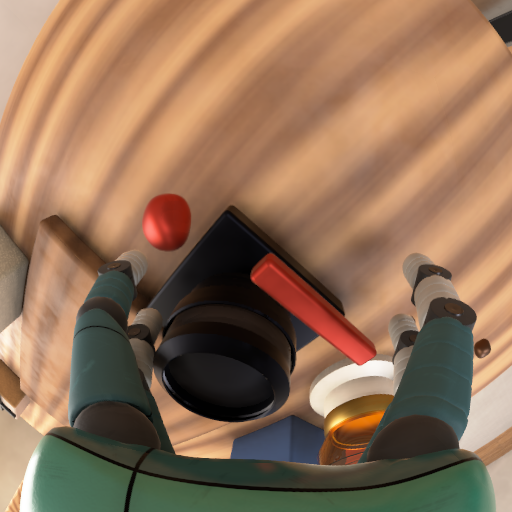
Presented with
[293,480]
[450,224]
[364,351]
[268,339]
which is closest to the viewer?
[293,480]

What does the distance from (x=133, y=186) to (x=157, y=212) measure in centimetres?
11.2

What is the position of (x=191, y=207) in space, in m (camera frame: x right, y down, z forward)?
(-0.040, -0.030, 0.159)

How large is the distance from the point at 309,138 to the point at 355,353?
0.366ft

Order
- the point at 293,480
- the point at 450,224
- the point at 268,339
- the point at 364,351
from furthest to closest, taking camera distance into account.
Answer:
the point at 450,224
the point at 268,339
the point at 364,351
the point at 293,480

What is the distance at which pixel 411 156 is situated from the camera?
5.12 inches

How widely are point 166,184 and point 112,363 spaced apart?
0.126 m

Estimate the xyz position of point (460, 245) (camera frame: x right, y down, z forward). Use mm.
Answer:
(144, -7, 147)

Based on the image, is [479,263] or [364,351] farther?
[479,263]

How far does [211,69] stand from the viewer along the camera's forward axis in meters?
0.123

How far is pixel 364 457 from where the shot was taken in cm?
6.1

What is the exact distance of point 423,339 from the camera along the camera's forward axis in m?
0.060

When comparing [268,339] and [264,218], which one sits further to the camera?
[264,218]

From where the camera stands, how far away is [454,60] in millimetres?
98

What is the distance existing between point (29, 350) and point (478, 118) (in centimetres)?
48.9

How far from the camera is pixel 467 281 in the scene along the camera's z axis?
6.16 inches

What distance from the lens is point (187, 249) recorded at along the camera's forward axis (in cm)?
17.1

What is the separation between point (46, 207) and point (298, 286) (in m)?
0.214

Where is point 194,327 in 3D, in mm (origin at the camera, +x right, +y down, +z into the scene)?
(-26, 30, 107)

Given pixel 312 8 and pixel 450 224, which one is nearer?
pixel 312 8

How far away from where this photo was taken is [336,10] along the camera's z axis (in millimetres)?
99

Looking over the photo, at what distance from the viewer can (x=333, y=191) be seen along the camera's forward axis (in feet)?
0.477

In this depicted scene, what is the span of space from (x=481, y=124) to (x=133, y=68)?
0.742 ft
